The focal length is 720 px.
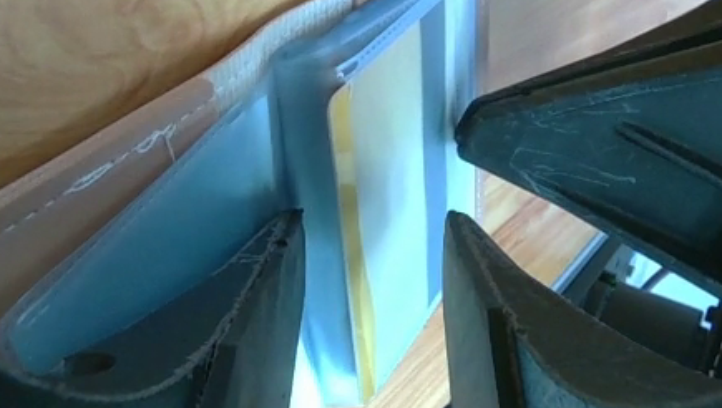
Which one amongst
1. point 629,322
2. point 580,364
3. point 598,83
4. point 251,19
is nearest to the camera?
point 580,364

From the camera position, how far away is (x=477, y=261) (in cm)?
11.2

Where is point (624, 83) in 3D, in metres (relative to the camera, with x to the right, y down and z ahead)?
(0.059, -0.027, 0.156)

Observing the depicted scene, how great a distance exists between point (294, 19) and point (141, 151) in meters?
0.041

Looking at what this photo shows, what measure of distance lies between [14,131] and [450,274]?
7.4cm

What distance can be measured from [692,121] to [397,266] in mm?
75

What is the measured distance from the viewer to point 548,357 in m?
0.078

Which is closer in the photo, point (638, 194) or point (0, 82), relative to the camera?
point (0, 82)

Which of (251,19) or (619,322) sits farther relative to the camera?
(619,322)

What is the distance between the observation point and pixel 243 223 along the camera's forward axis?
0.132 metres

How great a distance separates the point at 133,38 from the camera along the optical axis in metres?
0.105

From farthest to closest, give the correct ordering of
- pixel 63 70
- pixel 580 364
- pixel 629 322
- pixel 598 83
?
1. pixel 629 322
2. pixel 598 83
3. pixel 63 70
4. pixel 580 364

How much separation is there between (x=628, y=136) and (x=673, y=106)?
0.012 metres

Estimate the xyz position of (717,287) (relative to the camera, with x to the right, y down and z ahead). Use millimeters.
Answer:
(84, 20, 169)

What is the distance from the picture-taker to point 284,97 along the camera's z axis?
0.130 m

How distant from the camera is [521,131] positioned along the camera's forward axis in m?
0.164

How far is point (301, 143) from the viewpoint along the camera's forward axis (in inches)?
5.25

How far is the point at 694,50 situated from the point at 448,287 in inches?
3.22

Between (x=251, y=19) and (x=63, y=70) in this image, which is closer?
(x=63, y=70)

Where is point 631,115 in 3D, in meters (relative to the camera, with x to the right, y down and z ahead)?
(0.061, -0.020, 0.159)

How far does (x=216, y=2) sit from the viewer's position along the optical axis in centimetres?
11.7

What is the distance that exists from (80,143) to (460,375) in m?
0.067

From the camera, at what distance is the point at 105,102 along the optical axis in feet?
0.346
